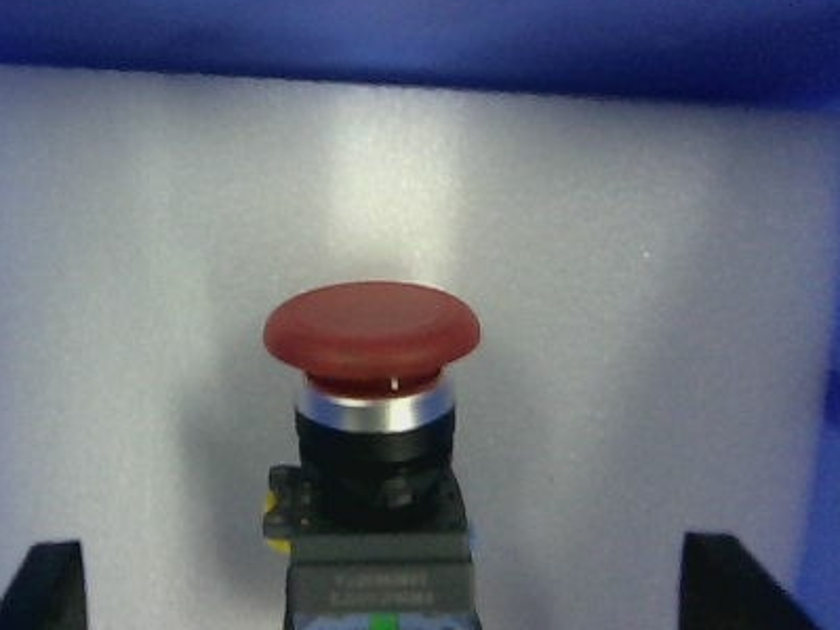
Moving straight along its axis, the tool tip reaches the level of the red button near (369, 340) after 12 millimetres.
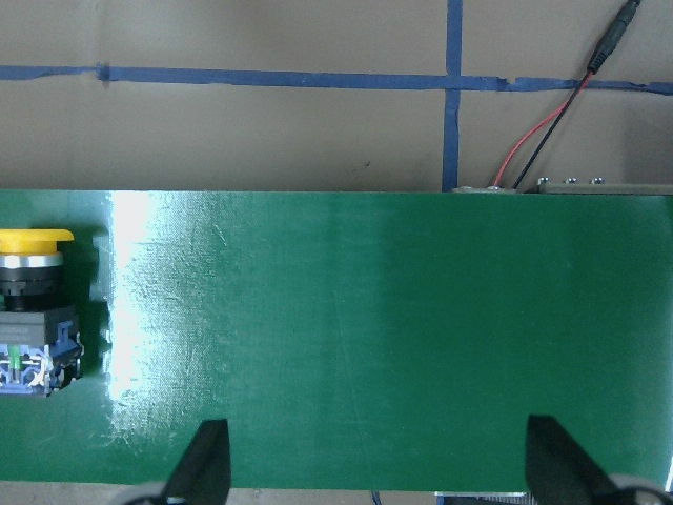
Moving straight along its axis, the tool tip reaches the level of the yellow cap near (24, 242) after 80 millimetres.
